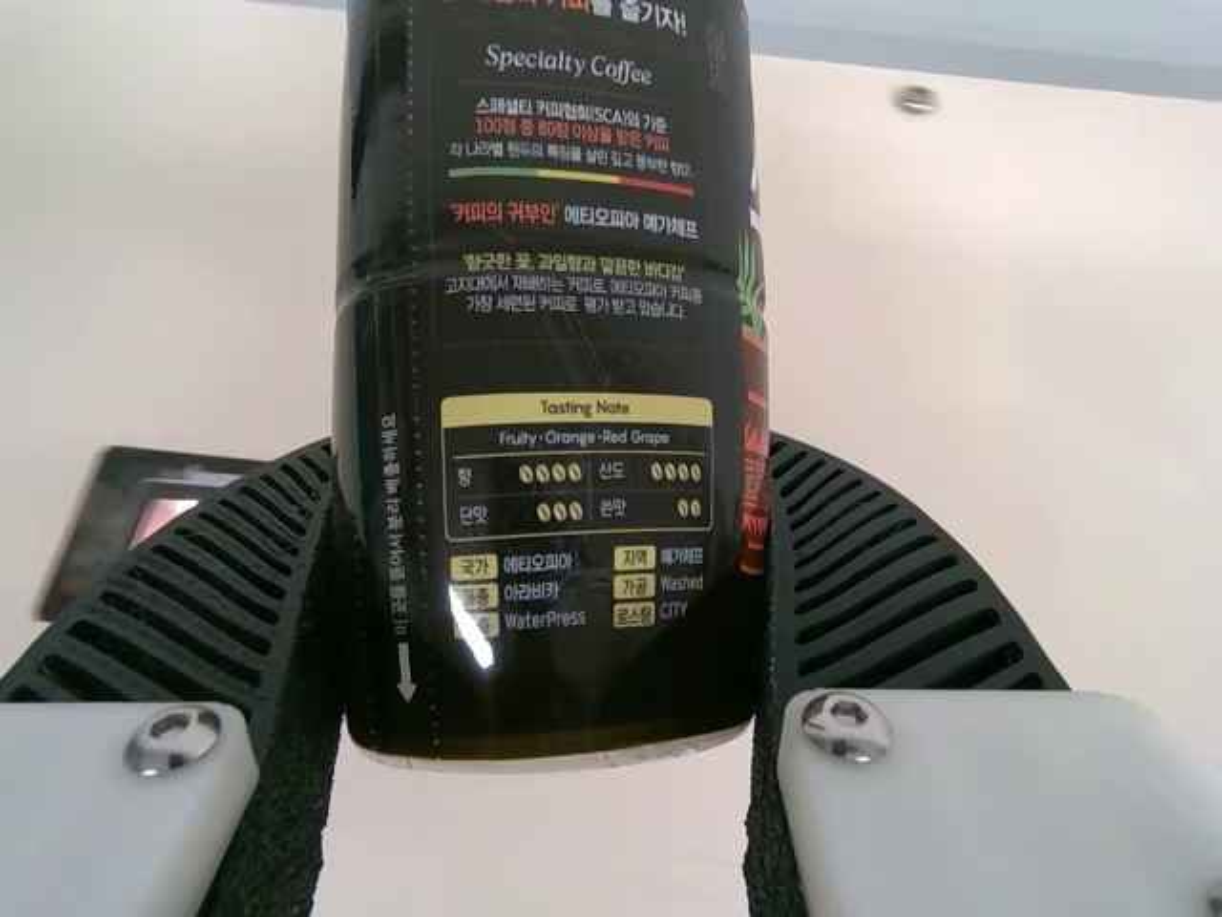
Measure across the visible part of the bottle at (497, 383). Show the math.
Physical size ≈ 5.6 cm
Opposite edges: (335, 383), (766, 383)
Size in pixels = 766 − 335 = 431 px
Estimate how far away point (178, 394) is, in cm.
22.8
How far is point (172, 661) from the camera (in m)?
0.07
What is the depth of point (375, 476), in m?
0.09
